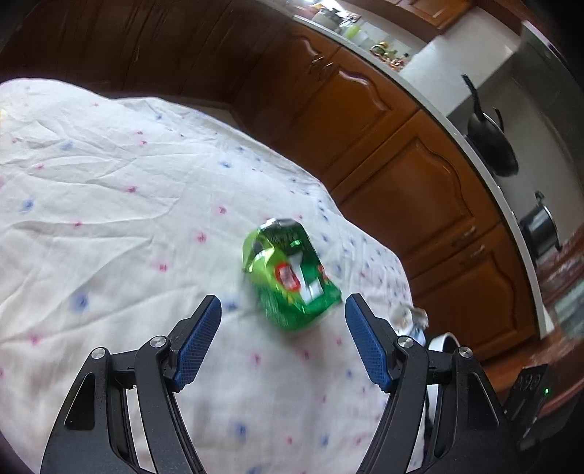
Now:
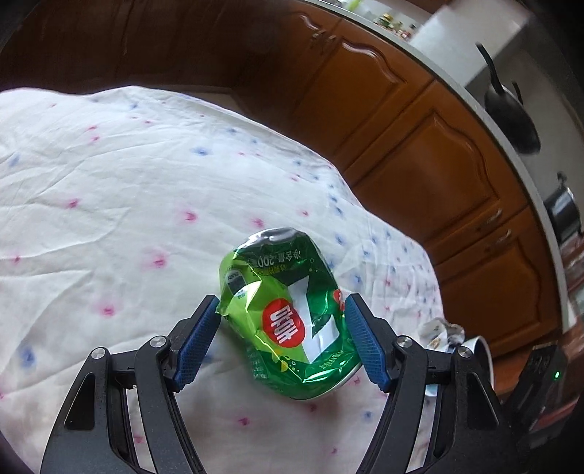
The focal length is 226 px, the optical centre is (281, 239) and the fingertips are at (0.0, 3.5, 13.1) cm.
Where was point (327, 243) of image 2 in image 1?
[315, 239]
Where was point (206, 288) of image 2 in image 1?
[233, 258]
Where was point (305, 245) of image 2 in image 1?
[300, 233]
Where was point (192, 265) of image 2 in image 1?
[224, 243]
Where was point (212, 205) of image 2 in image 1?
[236, 204]
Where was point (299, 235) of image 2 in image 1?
[297, 225]
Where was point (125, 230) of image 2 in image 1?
[175, 213]
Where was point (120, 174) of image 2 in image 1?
[168, 173]
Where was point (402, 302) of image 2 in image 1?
[375, 292]
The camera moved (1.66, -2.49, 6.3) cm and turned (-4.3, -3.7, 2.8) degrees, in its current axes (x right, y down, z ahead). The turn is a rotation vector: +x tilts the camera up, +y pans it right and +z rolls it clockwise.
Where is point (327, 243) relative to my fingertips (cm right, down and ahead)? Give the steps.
In image 1: (315, 239)
Lens distortion: small
Corrected for the turn = (315, 239) rotated by (4.3, 3.7, -2.8) degrees = (330, 220)
Parallax in y = 220 - 243 = -23 px
Pixels from centre = 220 - 239 = -19 px
Depth = (focal length * move down - pixels from centre * move ahead) / parallax = (226 * (-2.49) - (-19) * 6.3) / (-23) = (-562.74 - (-119.7)) / (-23) = -443.04 / (-23) = 19.3 cm
Right of the camera = (x - centre x) * depth / focal length = (327 - 281) * 19.3 / 226 = 3.9 cm
Down from the camera = (y - centre y) * depth / focal length = (243 - 239) * 19.3 / 226 = 0.3 cm
From the fingertips = (right, down, depth) - fingertips = (3.9, 0.3, 19.3) - (0.0, 3.5, 13.1) = (3.9, -3.2, 6.2) cm
Would closing now pinch that exact spot? no
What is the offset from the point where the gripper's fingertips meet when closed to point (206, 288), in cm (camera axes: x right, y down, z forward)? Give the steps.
In image 1: (233, 258)
Lens distortion: small
Corrected for the turn = (233, 258) rotated by (4.3, 3.7, -2.8) degrees = (249, 243)
Parallax in y = 243 - 288 = -45 px
Pixels from centre = 243 - 239 = 4 px
Depth = (focal length * move down - pixels from centre * move ahead) / parallax = (226 * (-2.49) - 4 * 6.3) / (-45) = (-562.74 - 25.2) / (-45) = -587.94 / (-45) = 13.1 cm
Right of the camera: about -4.6 cm
Down from the camera: about 3.0 cm
From the fingertips = (right, down, depth) - fingertips = (-4.6, 3.0, 13.1) - (0.0, 3.5, 13.1) = (-4.6, -0.5, 0.0) cm
Would closing now pinch that exact spot? maybe
